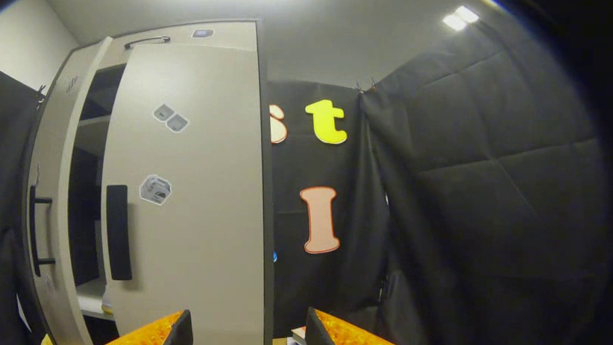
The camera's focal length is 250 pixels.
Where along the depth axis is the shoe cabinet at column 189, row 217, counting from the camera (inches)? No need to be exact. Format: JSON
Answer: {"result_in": 11}
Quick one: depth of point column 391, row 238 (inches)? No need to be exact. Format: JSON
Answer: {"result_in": 41}
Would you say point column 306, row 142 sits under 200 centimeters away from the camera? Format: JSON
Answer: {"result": true}
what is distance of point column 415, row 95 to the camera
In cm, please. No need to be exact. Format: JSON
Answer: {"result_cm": 88}
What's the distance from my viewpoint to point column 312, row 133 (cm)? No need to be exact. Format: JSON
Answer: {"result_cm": 118}
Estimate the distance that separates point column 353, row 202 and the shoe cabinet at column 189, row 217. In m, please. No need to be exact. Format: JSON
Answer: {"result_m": 0.96}
